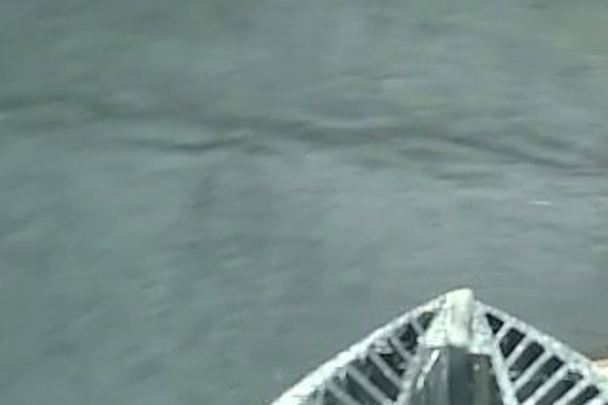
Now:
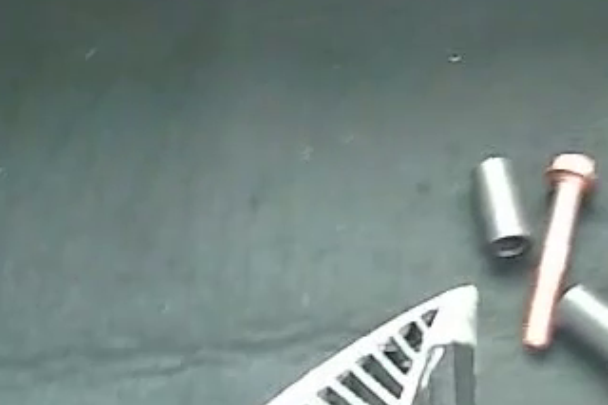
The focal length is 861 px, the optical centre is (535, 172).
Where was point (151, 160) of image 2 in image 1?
out of view
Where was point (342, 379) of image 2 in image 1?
on the gripper
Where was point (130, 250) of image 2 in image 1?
out of view
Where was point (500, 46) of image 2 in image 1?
out of view
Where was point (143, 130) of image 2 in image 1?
out of view
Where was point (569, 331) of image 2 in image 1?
out of view
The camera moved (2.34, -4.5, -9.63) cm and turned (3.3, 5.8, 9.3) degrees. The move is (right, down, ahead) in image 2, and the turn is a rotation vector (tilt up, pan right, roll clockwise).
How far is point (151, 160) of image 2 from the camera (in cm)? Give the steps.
Same point in image 1: out of view, so can't triangulate
Estimated depth ≈ 32.2 cm
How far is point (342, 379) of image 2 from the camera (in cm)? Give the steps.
Same point in image 1: it moves with the camera, so can't triangulate
Estimated depth ≈ 10.7 cm
